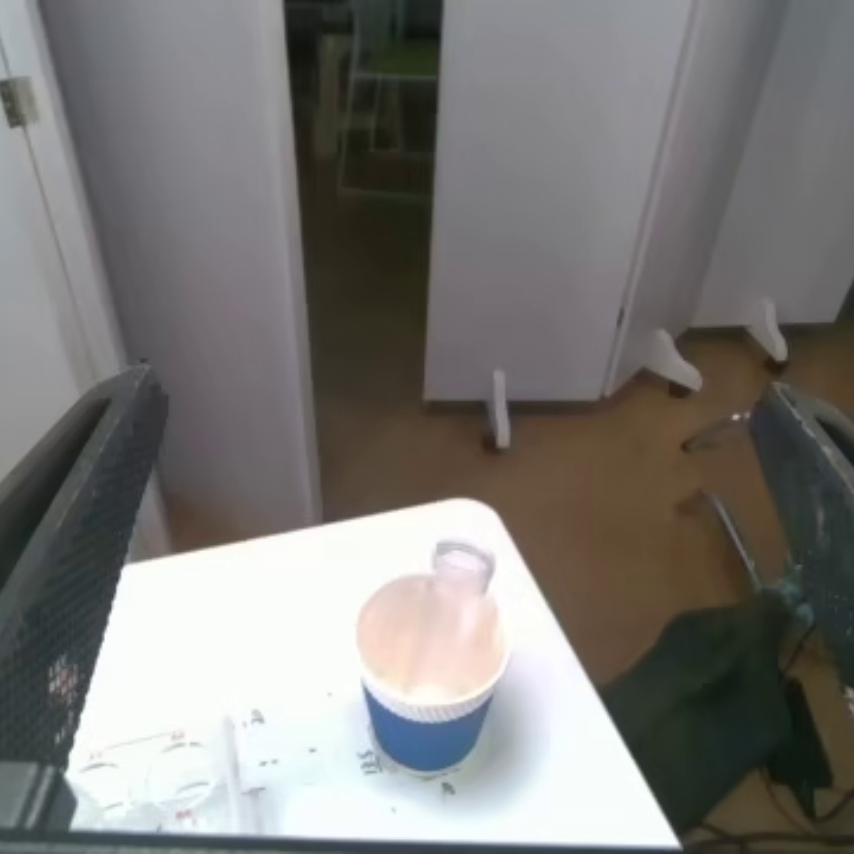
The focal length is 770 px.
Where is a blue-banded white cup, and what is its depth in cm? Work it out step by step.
Location: (432, 644)
Edge pixels: (425, 574), (446, 767)
Apparent size = √((446 - 425)² + (767 - 574)²) = 194 px
Real size ≈ 9.8 cm
Depth = focal length · real size / apparent size = 770 · 9.8 / 194 = 38.9 cm
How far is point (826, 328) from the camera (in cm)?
196.9
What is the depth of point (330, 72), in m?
2.769
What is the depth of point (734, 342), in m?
1.913
